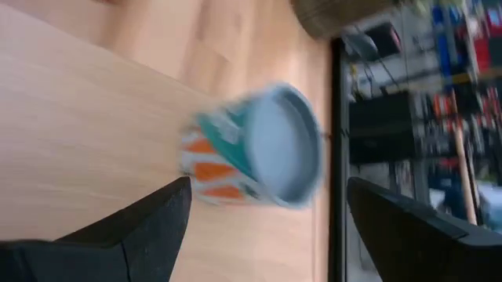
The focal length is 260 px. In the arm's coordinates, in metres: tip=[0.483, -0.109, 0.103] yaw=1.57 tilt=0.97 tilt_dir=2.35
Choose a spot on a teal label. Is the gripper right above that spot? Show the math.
Teal label: pixel (222, 124)
Spot straight below the gripper: (241, 188)
Offset right in the image ≈ -0.009 m
Offset up in the image ≈ 0.031 m
Image right, in the arm's axes = (cos(yaw), sin(yaw)) = (cos(1.57), sin(1.57)) = (0.001, 1.000)
Image up, in the arm's axes = (-sin(yaw), cos(yaw)) = (-1.000, 0.001)
Move = offset right × image right + offset up × image up = -0.009 × (0.001, 1.000) + 0.031 × (-1.000, 0.001) = (-0.031, -0.009) m
New position = tip + move = (0.483, -0.109) + (-0.031, -0.009) = (0.452, -0.118) m
Distance to move = √((-0.031)² + (-0.009)²) = 0.032 m
Lined up (within 0.02 m)? 0.032 ≥ 0.02, so no
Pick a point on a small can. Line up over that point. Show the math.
Small can: pixel (252, 150)
Spot straight below the gripper: (241, 188)
Offset right in the image ≈ -0.005 m (as if seen from straight overhead; perspective puts the point's pixel right of the landing spot)
Offset up in the image ≈ 0.016 m
Image right, in the arm's axes = (cos(yaw), sin(yaw)) = (cos(1.57), sin(1.57)) = (0.001, 1.000)
Image up, in the arm's axes = (-sin(yaw), cos(yaw)) = (-1.000, 0.001)
Move = offset right × image right + offset up × image up = -0.005 × (0.001, 1.000) + 0.016 × (-1.000, 0.001) = (-0.016, -0.005) m
New position = tip + move = (0.483, -0.109) + (-0.016, -0.005) = (0.467, -0.114) m
Distance to move = √((-0.016)² + (-0.005)²) = 0.017 m
Already lined up (within 0.02 m)? 0.017 < 0.02, so yes
